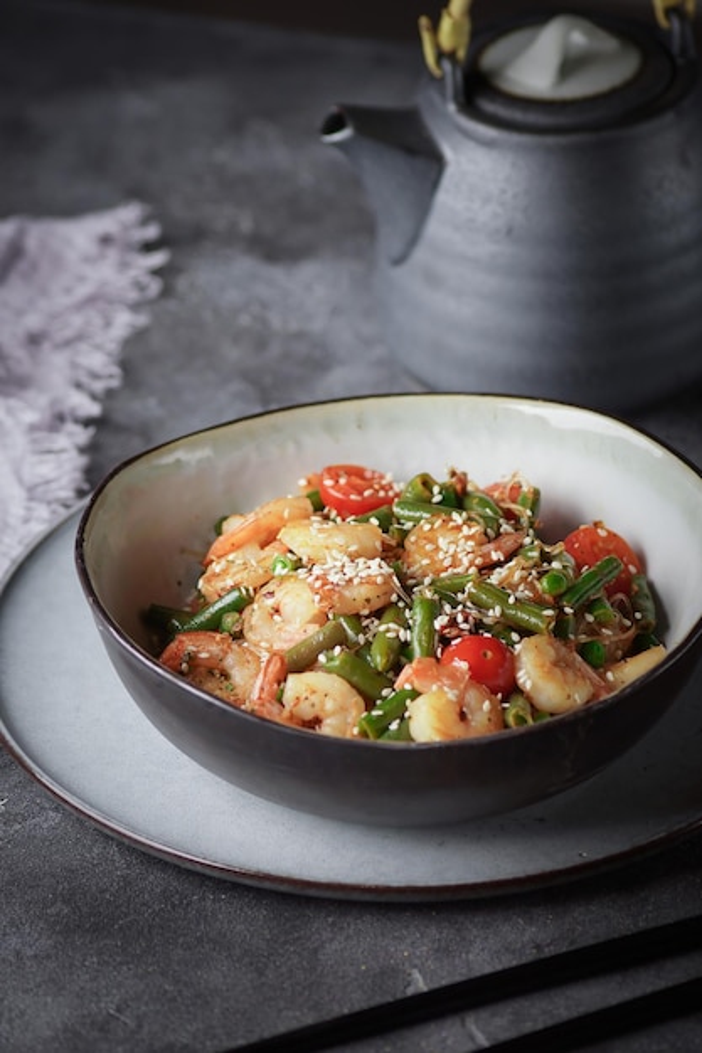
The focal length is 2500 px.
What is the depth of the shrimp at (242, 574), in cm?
79.3
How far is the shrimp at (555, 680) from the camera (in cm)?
73.0
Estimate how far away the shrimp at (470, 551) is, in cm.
78.2
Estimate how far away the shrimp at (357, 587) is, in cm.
76.1
